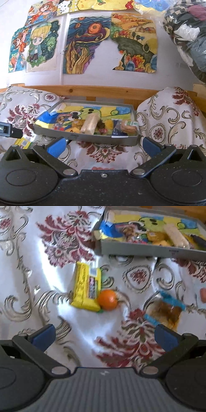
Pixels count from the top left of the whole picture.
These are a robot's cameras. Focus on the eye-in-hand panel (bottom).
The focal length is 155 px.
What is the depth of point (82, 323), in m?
0.233
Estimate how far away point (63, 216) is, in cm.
36.5
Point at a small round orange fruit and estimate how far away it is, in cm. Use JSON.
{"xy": [107, 299], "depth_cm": 27.1}
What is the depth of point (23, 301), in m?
0.247
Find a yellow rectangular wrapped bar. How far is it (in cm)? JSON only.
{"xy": [85, 287], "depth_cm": 28.4}
